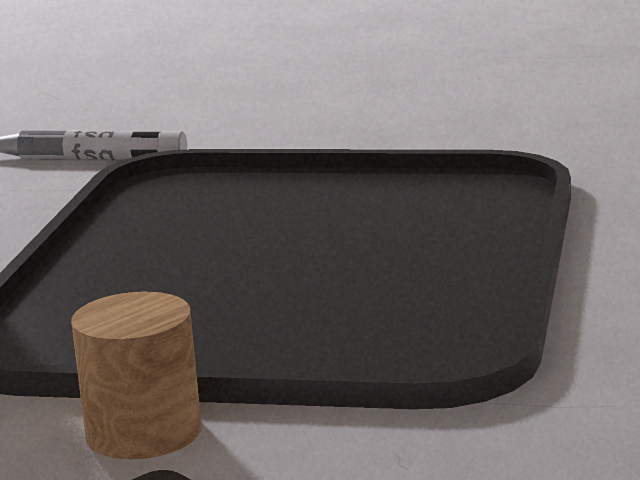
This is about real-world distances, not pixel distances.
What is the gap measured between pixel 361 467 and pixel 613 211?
310 mm

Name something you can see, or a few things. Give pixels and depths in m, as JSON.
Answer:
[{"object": "cylinder", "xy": [137, 374], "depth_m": 0.684}, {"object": "marker", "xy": [90, 144], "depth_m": 1.065}]

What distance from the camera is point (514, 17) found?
1357 mm

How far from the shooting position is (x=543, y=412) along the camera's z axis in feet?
2.343

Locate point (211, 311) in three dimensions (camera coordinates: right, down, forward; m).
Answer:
(-0.052, 0.034, 0.829)

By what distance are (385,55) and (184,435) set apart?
617 millimetres

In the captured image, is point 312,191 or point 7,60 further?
point 7,60

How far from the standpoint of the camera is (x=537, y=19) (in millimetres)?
1346

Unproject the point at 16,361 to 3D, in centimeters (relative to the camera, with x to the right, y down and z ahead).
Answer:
(-13.9, 5.6, 78.7)

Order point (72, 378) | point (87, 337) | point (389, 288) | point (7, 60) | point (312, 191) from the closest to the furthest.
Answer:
point (87, 337) < point (72, 378) < point (389, 288) < point (312, 191) < point (7, 60)

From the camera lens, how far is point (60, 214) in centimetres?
94.6

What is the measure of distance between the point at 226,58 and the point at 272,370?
567 millimetres

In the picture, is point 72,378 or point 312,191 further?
point 312,191

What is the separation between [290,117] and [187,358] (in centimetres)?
45.9

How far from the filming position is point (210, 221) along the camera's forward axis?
94.8 centimetres

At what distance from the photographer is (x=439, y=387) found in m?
0.720

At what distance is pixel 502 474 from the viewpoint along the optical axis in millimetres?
667

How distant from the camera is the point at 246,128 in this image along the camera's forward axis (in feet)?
3.673
